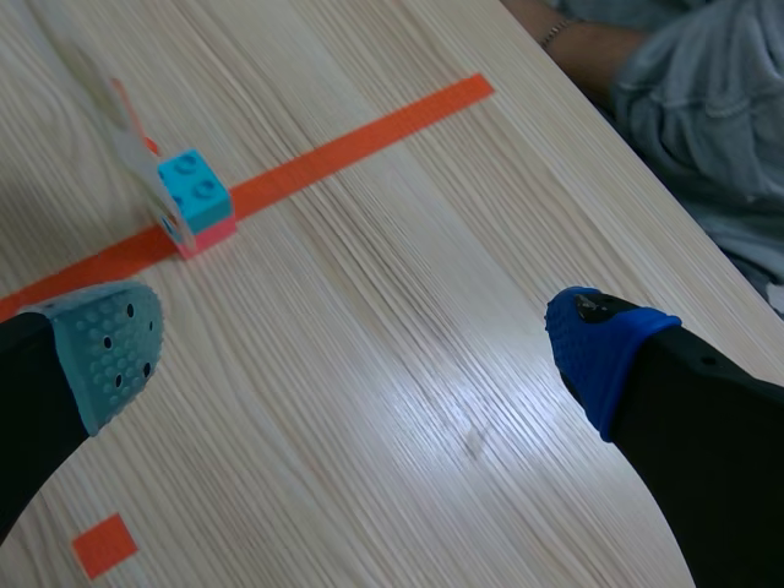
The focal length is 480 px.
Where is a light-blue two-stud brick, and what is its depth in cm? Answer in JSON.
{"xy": [202, 199], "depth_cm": 23.2}
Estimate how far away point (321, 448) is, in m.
0.236
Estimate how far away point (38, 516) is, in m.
0.202
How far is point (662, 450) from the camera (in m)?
0.082
